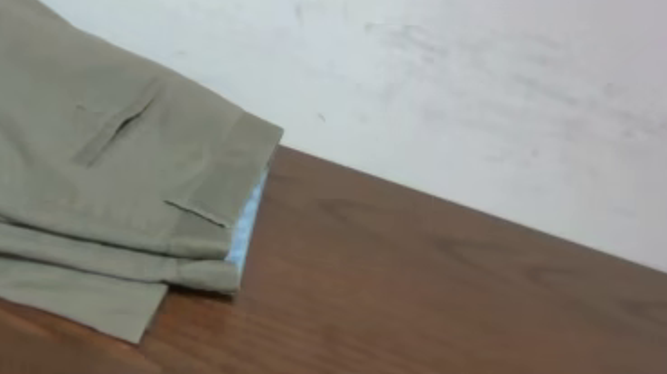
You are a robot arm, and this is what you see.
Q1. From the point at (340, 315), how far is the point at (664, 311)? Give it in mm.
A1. 369 millimetres.

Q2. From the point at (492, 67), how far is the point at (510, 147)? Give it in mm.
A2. 84 millimetres.

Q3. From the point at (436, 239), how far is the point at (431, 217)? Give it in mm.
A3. 39 millimetres.

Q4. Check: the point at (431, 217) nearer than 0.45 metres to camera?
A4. Nope.

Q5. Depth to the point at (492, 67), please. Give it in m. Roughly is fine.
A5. 0.57 metres.

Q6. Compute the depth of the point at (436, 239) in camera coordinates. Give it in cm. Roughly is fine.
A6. 55 centimetres.

